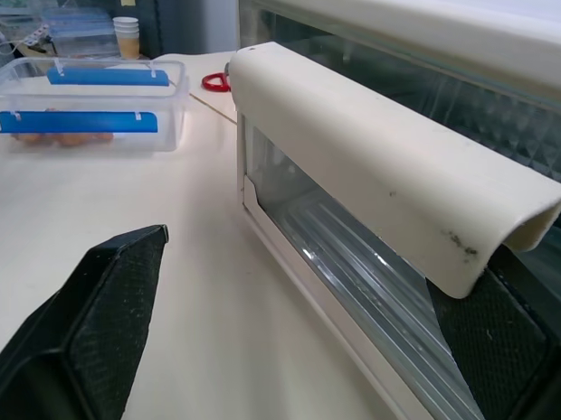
1. What's the distance from my viewpoint to the spot at pixel (x=420, y=390)? I need it in cm. Answer in a sentence.
From where the picture was taken, the spot at pixel (x=420, y=390) is about 15.4 cm away.
2. please estimate depth for the spot at pixel (x=33, y=22)
I need it in cm. Answer in a sentence.
The z-distance from the camera to the spot at pixel (x=33, y=22) is 90.6 cm.
3. the spot at pixel (x=125, y=47) further than 200 cm from cam
No
4. Nearer to camera: the spot at pixel (x=122, y=259), or the spot at pixel (x=333, y=161)? Answer in a sentence.
Looking at the spot at pixel (x=122, y=259) and the spot at pixel (x=333, y=161), the camera sits closer to the spot at pixel (x=122, y=259).
